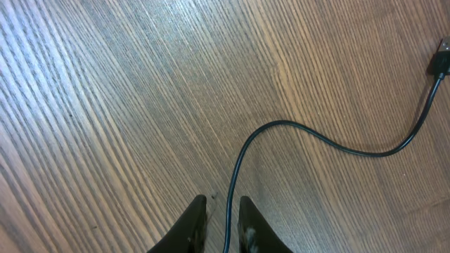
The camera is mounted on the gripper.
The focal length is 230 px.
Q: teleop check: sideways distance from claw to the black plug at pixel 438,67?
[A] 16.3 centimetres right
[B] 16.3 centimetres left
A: [A]
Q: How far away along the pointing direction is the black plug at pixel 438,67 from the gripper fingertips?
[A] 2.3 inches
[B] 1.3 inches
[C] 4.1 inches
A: [C]
